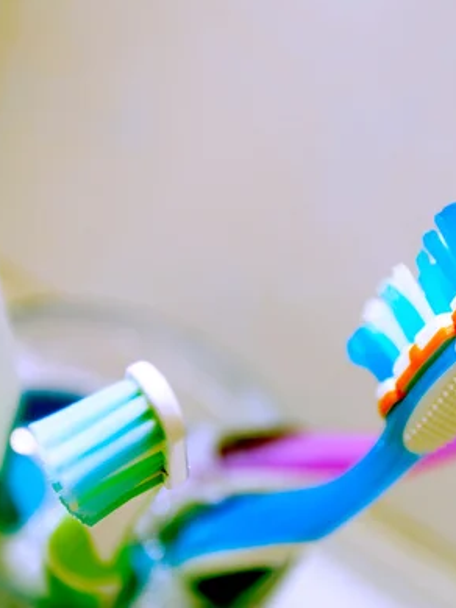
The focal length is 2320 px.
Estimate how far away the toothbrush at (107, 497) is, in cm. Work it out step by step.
Opposite edges: (112, 384), (110, 603)
Actual size across the view ≈ 2.2 cm
Apparent size = √((112 − 110)² + (603 − 384)²) = 219 px
Distance from the camera = focal length × actual size ÷ apparent size = 2320 × 2.2 ÷ 219 = 23.3 cm
